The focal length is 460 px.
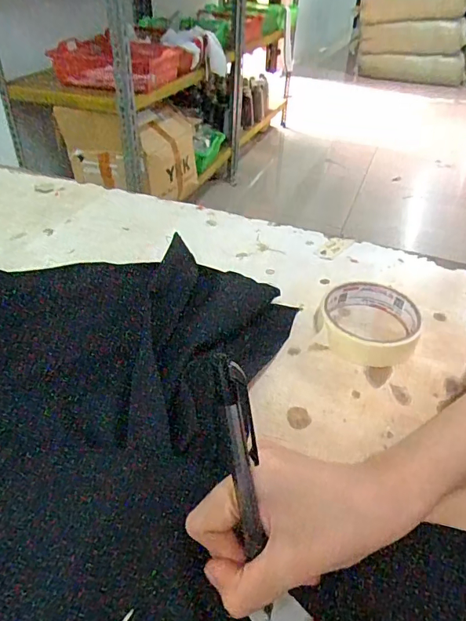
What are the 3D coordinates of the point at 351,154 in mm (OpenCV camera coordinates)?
(670, -877, 2571)

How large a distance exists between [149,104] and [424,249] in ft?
4.359

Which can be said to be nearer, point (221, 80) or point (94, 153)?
point (94, 153)

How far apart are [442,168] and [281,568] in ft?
8.913

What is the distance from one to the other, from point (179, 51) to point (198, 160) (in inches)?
15.58

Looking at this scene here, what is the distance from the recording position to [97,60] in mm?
1455

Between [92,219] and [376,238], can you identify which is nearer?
[92,219]

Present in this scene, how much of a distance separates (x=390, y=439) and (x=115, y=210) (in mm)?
414

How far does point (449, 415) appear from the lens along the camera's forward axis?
0.935 feet

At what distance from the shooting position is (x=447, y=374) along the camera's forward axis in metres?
0.370

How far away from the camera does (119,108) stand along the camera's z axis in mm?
1388

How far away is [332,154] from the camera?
2.466 metres

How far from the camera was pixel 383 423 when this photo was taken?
0.332 metres

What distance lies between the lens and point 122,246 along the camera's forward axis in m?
0.499

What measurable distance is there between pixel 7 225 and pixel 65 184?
4.37 inches

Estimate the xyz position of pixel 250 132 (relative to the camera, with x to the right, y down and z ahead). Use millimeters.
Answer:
(92, -928, 2383)

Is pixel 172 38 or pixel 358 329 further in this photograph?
pixel 172 38

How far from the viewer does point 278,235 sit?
20.82 inches

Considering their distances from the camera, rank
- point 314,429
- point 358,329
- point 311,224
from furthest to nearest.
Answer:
point 311,224 → point 358,329 → point 314,429

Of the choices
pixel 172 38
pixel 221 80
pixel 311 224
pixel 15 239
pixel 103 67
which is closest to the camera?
pixel 15 239

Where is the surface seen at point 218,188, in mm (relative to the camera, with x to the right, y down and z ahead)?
(-72, -603, 2254)

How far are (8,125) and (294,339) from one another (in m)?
1.526

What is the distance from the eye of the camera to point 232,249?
50.0 cm
